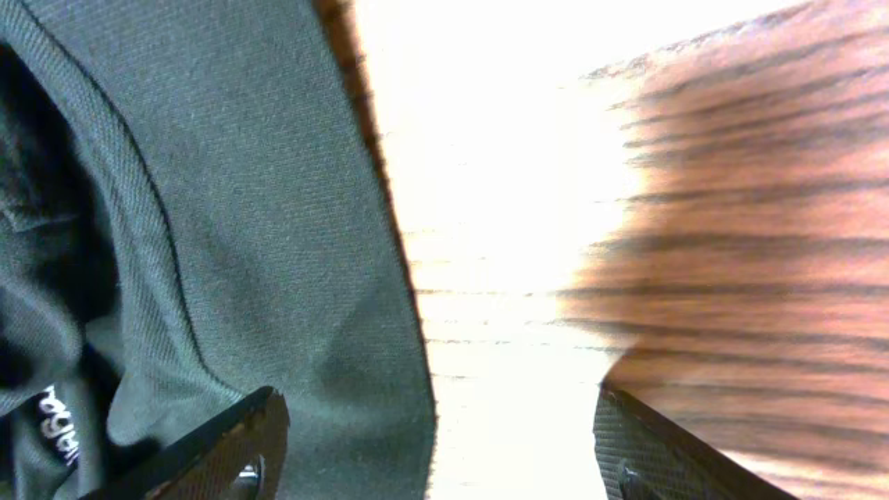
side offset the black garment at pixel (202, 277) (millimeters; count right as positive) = -62
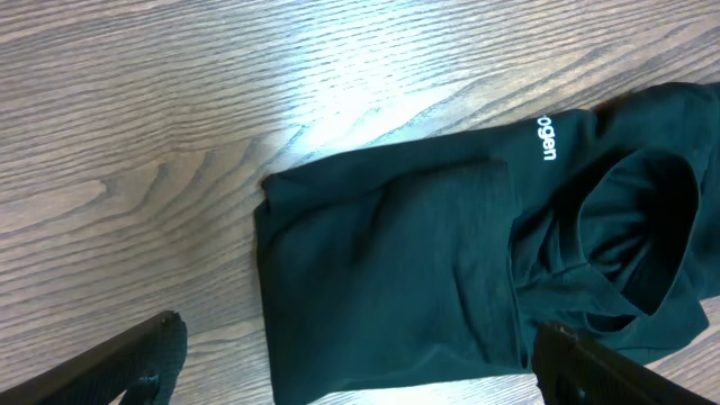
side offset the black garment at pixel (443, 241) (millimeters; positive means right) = +52
